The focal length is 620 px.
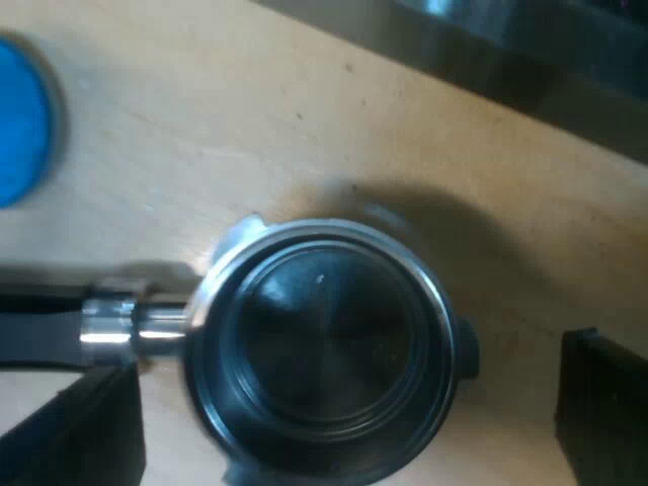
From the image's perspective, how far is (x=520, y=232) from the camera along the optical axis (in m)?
0.160

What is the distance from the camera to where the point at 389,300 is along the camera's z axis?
0.147 m

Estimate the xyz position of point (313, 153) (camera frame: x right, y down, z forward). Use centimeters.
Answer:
(-0.5, -2.7, 16.4)

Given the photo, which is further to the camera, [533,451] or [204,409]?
[533,451]

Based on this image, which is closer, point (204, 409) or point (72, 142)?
point (204, 409)

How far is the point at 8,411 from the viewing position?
18.4 centimetres

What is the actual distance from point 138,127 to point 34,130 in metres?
0.026

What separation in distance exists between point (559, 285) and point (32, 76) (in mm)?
148

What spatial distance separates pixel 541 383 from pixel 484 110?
73 millimetres

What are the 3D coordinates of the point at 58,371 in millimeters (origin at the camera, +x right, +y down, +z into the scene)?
(-70, 30, 159)

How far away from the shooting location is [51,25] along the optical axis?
168 millimetres

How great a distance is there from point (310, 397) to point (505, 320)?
5.5 cm

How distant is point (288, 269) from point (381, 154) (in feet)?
0.132

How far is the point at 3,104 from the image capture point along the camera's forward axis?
156mm

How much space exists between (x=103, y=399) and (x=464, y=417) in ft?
0.340

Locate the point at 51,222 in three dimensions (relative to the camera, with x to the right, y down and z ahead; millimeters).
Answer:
(-79, -9, 175)

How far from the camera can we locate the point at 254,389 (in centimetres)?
14.9

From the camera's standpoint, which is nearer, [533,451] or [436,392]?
[436,392]

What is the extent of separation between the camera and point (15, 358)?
6.13 inches

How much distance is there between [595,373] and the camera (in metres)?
0.091

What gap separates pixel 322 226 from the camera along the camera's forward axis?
13.6 centimetres
